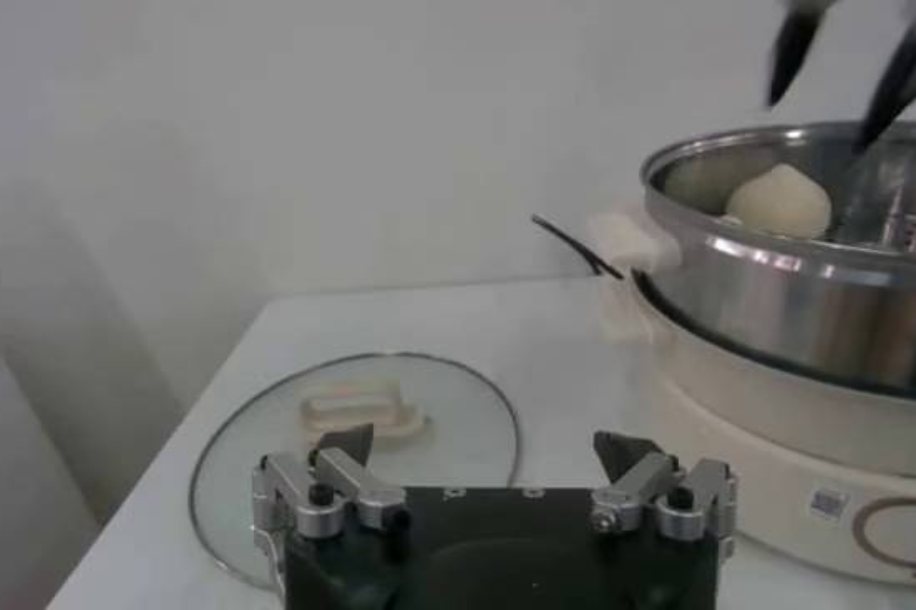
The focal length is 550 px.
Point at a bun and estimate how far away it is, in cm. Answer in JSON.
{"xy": [779, 199], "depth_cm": 41.6}
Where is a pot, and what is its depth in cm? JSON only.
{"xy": [802, 314], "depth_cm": 26.2}
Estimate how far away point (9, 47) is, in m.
0.62
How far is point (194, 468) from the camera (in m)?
0.47
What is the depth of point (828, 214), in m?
0.42
